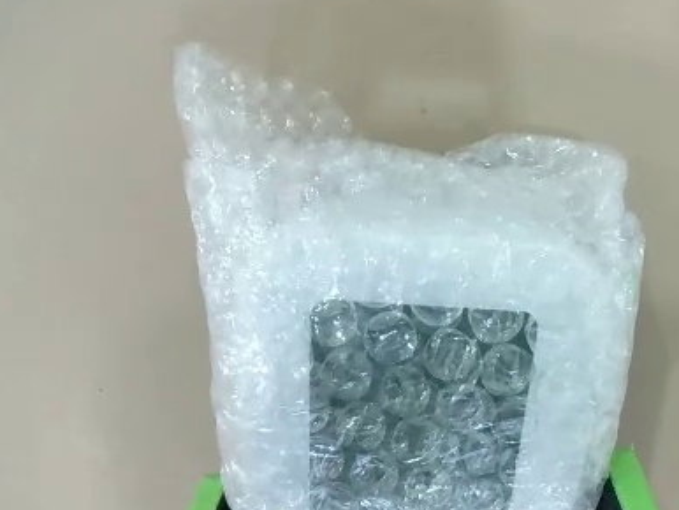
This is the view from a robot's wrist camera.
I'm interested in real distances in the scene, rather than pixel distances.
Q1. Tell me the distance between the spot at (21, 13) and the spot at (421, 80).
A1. About 11.3 cm apart.

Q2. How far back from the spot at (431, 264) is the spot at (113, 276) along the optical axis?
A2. About 6.6 cm further away.

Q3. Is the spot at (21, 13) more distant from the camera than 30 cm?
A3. no

